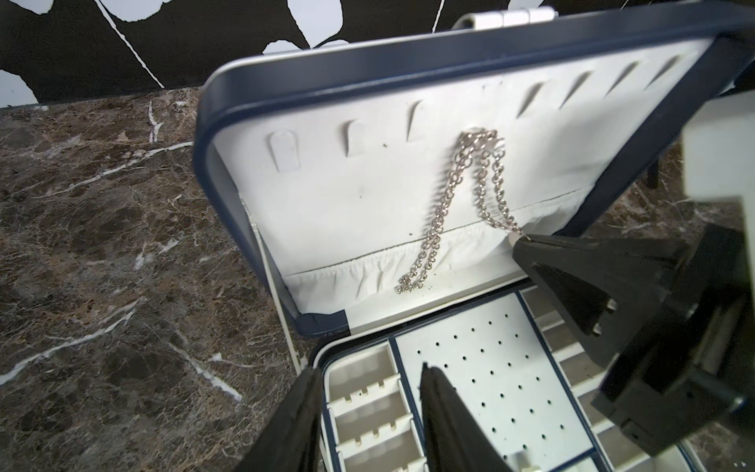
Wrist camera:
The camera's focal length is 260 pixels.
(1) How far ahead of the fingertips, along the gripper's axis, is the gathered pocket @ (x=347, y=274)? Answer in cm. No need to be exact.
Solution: 8 cm
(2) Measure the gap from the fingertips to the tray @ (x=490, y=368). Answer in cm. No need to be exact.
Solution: 14 cm
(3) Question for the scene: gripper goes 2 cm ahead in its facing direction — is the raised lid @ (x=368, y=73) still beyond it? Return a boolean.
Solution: true
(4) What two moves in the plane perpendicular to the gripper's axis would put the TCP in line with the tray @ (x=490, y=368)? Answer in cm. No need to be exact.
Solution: right: 9 cm; down: 8 cm
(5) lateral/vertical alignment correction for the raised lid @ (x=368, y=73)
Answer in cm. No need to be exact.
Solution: left: 0 cm; up: 9 cm
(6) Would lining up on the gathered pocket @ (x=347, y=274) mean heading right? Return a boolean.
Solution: false
